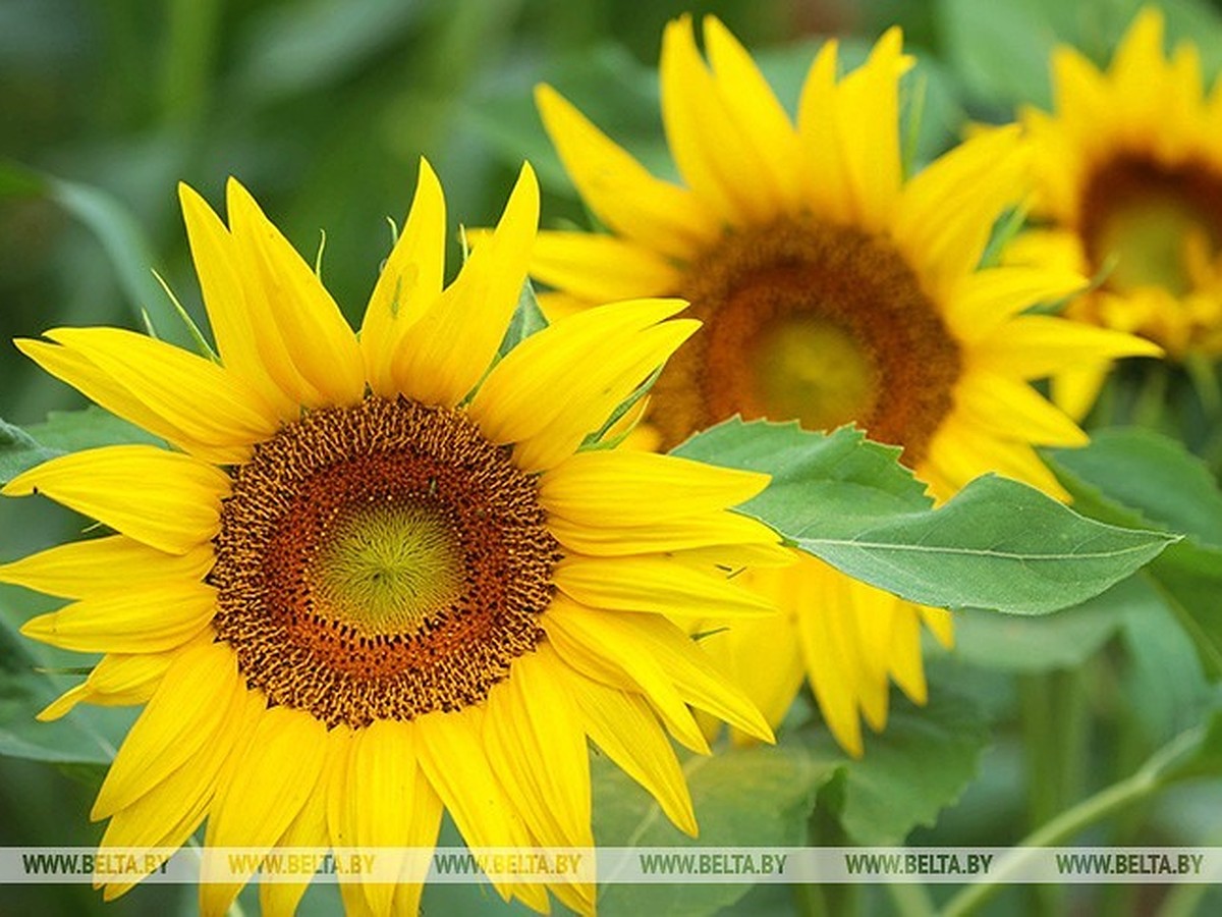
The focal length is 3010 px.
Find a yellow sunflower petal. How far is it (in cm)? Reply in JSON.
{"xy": [470, 310], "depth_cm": 76.5}
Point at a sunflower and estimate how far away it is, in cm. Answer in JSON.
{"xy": [825, 317], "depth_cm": 101.3}
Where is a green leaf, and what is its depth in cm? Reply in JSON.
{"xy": [921, 537], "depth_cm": 79.0}
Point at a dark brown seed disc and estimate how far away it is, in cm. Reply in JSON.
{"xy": [380, 562], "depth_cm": 84.1}
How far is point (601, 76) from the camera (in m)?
1.15
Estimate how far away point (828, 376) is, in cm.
102.3
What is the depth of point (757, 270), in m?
0.98
